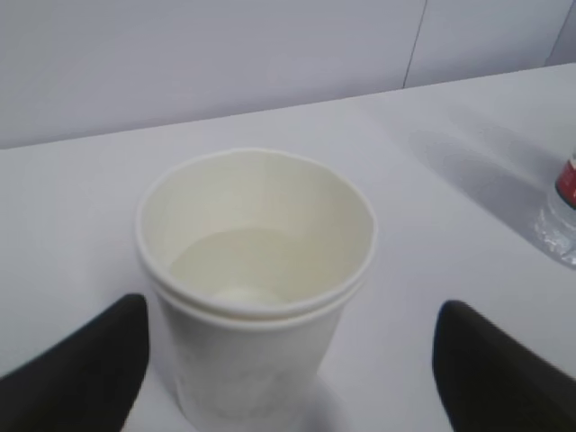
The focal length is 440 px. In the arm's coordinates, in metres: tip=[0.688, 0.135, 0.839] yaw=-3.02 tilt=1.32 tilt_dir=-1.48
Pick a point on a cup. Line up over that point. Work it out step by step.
Cup: pixel (256, 238)
Going straight down, the gripper lands at: (282, 374)
Offset right in the image ≈ -0.012 m
Offset up in the image ≈ 0.055 m
Image right, in the arm's axes = (cos(yaw), sin(yaw)) = (cos(-3.02), sin(-3.02)) = (-0.993, -0.121)
Image up, in the arm's axes = (-sin(yaw), cos(yaw)) = (0.121, -0.993)
Move = offset right × image right + offset up × image up = -0.012 × (-0.993, -0.121) + 0.055 × (0.121, -0.993) = (0.019, -0.053) m
Target = tip + move = (0.688, 0.135) + (0.019, -0.053) = (0.707, 0.082) m
Length of the move = √(0.019² + (-0.053)²) = 0.056 m
Lined up before moving (within 0.02 m)? 0.056 ≥ 0.02, so no
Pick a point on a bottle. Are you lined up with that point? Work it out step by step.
Bottle: pixel (554, 227)
Going straight down, the gripper lands at: (282, 374)
Offset right in the image ≈ 0.165 m
Offset up in the image ≈ 0.130 m
Image right, in the arm's axes = (cos(yaw), sin(yaw)) = (cos(-3.02), sin(-3.02)) = (-0.993, -0.121)
Image up, in the arm's axes = (-sin(yaw), cos(yaw)) = (0.121, -0.993)
Move = offset right × image right + offset up × image up = 0.165 × (-0.993, -0.121) + 0.130 × (0.121, -0.993) = (-0.148, -0.149) m
Target = tip + move = (0.688, 0.135) + (-0.148, -0.149) = (0.540, -0.014) m
Length of the move = √((-0.148)² + (-0.149)²) = 0.210 m
Lined up (within 0.02 m)? 0.210 ≥ 0.02, so no
